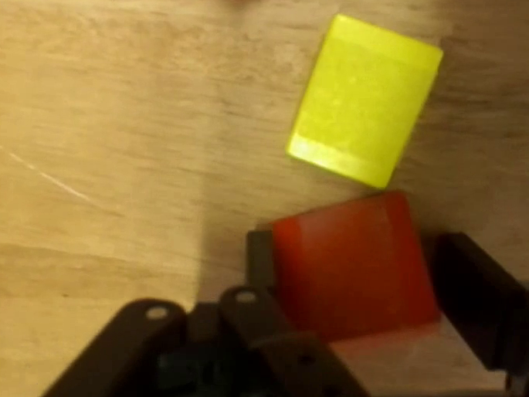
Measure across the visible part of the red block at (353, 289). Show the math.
Real size ≈ 3.7 cm
Edge pixels: (332, 206), (366, 335)
Size in pixels = √((366 − 332)² + (335 − 206)²) = 133 px
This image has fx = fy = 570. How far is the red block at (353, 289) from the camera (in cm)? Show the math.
Depth = focal length × real size ÷ size in pixels = 570 × 3.7 ÷ 133 = 15.9 cm
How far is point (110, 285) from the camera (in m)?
0.19
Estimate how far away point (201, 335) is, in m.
0.12
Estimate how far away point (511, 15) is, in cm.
14.7
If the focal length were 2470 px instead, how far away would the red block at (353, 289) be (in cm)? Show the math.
Depth = focal length × real size ÷ size in pixels = 2470 × 3.7 ÷ 133 = 68.7 cm
